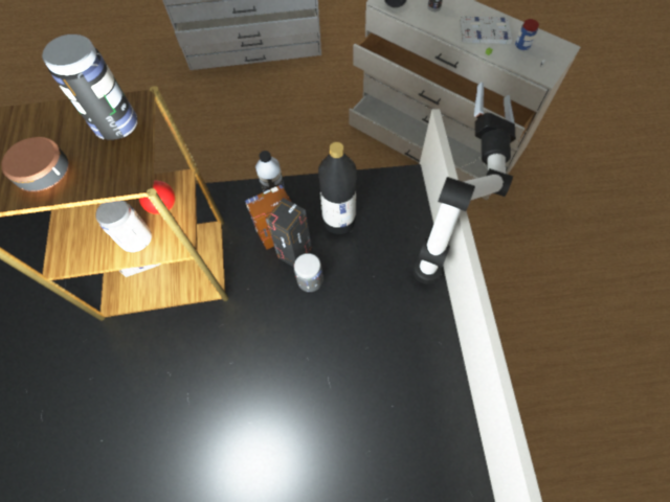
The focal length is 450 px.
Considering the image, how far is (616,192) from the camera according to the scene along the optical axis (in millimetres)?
2291

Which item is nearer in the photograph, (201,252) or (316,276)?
(316,276)

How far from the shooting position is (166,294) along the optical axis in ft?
3.809

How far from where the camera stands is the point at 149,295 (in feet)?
3.809

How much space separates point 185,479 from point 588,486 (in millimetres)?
1547

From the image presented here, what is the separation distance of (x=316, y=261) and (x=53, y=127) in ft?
1.891

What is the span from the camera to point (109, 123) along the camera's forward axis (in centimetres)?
74.0

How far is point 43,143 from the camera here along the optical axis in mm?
733

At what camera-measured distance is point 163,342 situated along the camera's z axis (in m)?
1.115

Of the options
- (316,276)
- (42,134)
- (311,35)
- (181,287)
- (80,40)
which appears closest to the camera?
(80,40)

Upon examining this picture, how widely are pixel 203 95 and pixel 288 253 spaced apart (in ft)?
6.169

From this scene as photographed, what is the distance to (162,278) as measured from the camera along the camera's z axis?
46.47 inches

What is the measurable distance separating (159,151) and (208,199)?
1.533m

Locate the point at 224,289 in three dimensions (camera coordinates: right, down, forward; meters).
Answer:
(-0.281, 0.097, 1.166)

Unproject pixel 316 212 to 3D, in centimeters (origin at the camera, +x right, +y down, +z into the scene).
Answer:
(-5.1, -10.6, 126.5)

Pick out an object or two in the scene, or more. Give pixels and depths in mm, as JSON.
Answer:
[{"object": "jar", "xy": [124, 225], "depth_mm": 869}, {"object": "bottle", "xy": [269, 172], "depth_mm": 1192}, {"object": "box", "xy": [289, 231], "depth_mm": 1010}]

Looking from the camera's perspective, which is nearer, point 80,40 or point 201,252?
point 80,40

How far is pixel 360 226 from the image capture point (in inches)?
48.91
